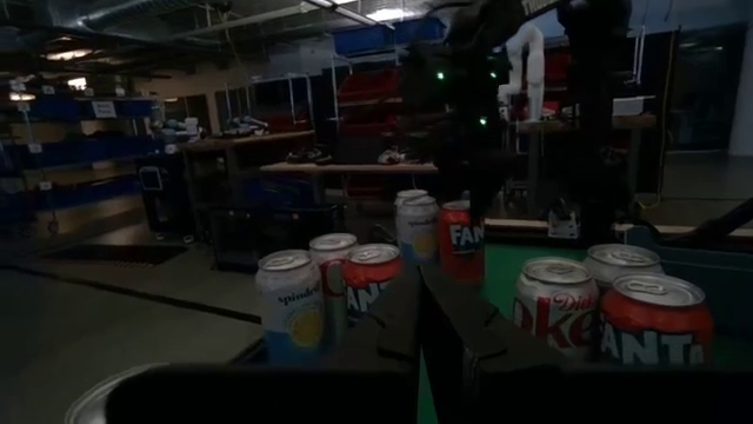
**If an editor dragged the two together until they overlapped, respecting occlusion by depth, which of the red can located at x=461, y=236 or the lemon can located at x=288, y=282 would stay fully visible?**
the lemon can

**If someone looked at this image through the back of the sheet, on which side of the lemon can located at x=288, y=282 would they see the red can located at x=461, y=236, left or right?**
left

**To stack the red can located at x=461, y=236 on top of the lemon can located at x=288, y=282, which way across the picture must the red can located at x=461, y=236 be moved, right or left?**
left

